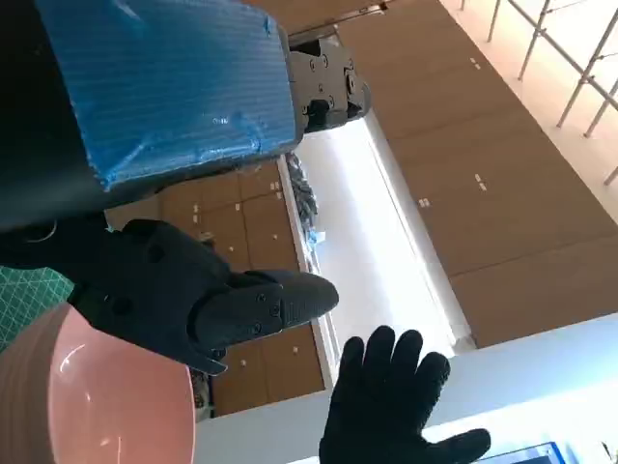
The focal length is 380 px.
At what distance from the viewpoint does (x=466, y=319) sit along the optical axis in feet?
5.61

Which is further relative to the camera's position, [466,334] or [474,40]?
[474,40]

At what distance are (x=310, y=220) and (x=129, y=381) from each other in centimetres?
226.7

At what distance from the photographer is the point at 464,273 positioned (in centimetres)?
183.5

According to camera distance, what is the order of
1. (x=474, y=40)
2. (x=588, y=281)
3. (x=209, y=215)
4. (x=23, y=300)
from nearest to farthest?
(x=23, y=300) → (x=588, y=281) → (x=209, y=215) → (x=474, y=40)

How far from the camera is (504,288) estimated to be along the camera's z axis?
5.723 feet

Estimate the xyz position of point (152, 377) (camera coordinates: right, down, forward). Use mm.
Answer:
(-143, 131, 345)

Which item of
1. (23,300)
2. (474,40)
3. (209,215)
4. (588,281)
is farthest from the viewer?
(474,40)

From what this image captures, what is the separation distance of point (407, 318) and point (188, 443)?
6.152 ft

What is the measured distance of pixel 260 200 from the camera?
2.35 metres

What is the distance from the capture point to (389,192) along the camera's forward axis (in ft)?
8.14

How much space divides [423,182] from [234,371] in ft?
4.77

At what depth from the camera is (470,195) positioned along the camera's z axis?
2.07 metres

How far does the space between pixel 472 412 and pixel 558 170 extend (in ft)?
5.44

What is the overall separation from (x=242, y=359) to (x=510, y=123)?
6.771 feet

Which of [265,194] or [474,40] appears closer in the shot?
[265,194]

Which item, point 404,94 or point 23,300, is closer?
point 23,300

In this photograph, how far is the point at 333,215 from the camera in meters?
2.58

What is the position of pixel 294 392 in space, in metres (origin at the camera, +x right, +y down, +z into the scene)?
(-0.060, 0.692, 1.650)

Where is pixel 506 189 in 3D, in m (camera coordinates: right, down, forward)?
(1.077, -0.241, 2.041)

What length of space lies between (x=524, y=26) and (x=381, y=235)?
7.528 feet

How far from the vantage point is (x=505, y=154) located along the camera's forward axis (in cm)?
217.7

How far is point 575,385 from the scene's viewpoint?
0.90m
